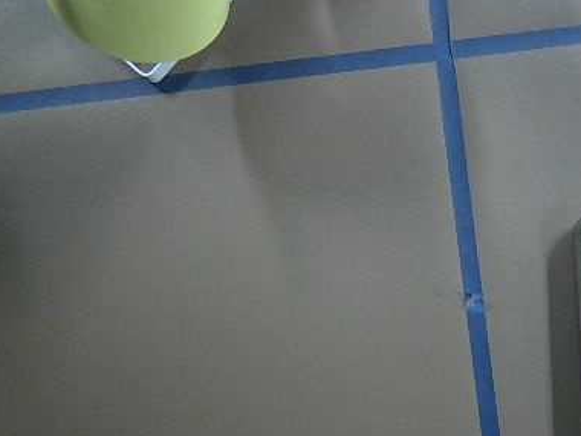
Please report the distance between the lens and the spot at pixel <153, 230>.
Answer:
around 39 centimeters
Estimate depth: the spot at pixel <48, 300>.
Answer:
around 39 centimeters
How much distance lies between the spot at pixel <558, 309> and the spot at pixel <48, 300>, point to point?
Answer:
around 27 centimeters
